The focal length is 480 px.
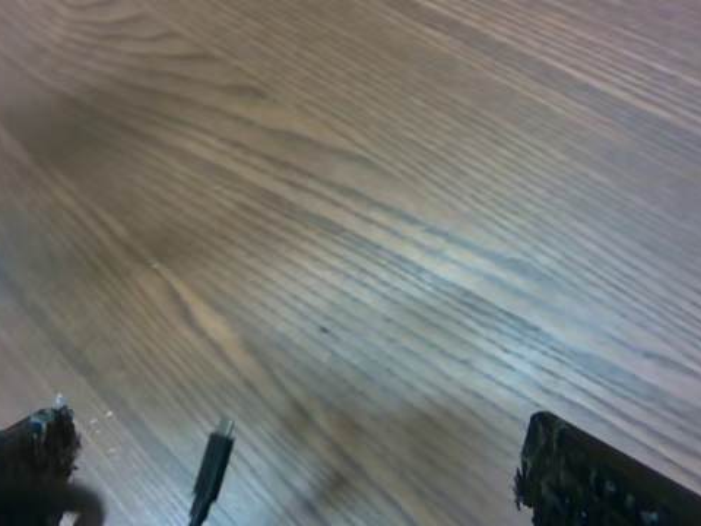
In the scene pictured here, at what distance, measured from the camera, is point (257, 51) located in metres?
0.290

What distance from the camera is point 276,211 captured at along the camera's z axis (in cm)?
26.7

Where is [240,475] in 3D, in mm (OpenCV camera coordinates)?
(-58, 111, 242)

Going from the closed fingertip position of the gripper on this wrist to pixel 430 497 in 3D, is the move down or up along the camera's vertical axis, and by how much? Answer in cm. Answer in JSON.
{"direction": "down", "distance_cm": 7.6}

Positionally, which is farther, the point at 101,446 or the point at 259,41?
the point at 259,41

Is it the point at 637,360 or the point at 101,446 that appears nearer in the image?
the point at 637,360

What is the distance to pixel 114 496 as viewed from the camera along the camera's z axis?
9.85 inches

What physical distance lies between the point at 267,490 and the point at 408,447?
7.5cm

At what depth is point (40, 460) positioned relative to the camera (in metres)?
0.076

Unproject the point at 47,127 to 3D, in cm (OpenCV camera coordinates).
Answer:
(-21.0, -9.4, 30.7)

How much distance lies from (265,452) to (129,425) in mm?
82

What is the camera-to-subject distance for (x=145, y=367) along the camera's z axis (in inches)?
10.31

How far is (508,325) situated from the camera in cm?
23.6

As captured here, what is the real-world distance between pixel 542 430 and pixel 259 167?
0.220 metres

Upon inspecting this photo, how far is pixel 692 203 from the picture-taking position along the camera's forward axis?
23.4 centimetres

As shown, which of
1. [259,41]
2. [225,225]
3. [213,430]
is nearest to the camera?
[213,430]

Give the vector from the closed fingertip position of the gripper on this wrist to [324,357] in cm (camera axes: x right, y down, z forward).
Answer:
(-0.4, 1.5, 15.2)

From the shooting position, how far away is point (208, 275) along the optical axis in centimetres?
26.6

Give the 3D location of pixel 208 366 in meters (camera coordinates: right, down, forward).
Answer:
(-0.079, 0.057, 0.256)

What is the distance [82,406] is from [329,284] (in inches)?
6.42

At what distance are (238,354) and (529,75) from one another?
0.705 feet

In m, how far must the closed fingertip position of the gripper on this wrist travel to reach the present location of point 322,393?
0.153

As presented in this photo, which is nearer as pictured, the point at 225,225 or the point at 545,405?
the point at 545,405

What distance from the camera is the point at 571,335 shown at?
0.758 feet

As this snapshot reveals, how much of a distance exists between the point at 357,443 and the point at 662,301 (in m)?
0.156

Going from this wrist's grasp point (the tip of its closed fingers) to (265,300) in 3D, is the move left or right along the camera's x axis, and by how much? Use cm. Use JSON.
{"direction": "left", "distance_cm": 3.8}

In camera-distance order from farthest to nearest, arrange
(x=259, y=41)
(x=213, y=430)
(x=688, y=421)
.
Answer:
(x=259, y=41)
(x=213, y=430)
(x=688, y=421)
